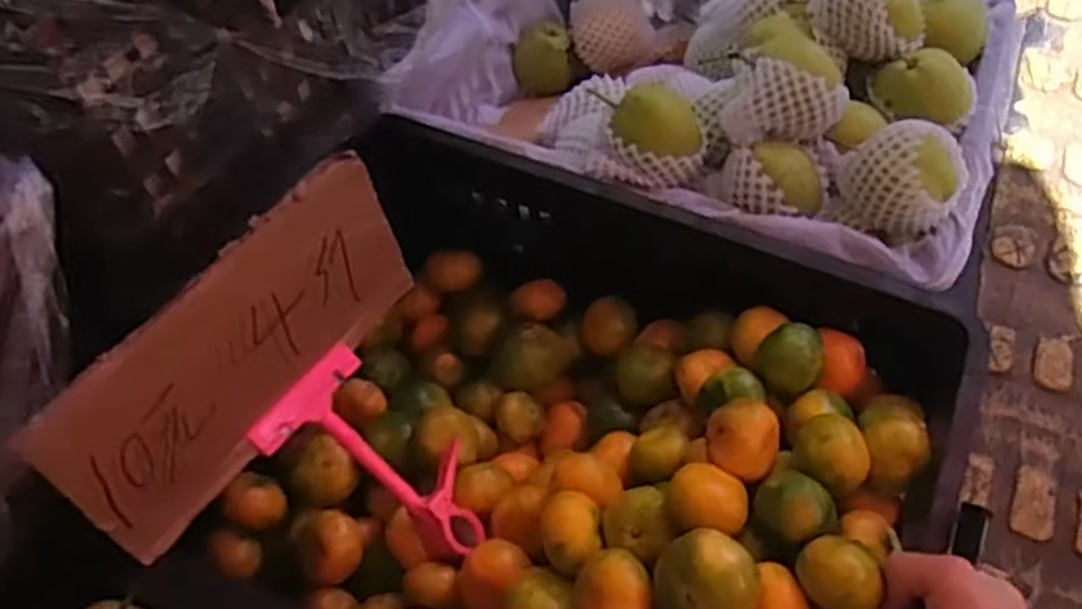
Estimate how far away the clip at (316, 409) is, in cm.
60.2
